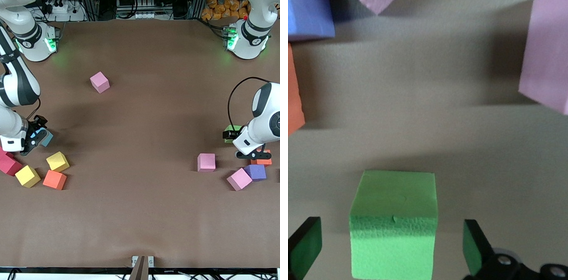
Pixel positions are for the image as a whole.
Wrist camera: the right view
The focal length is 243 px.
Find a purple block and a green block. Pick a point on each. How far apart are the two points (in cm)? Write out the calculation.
Purple block: at (564, 50), depth ≈ 12.9 cm
Green block: at (393, 231), depth ≈ 16.1 cm
Gap across the image ≈ 14.4 cm
Depth gap = 16.1 − 12.9 = 3.2 cm
Straight-line distance = √(gap across the image² + depth gap²) = √(14.4² + 3.2²) = 14.8 cm
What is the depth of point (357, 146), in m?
0.204
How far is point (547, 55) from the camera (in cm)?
14.5
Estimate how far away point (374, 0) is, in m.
0.129
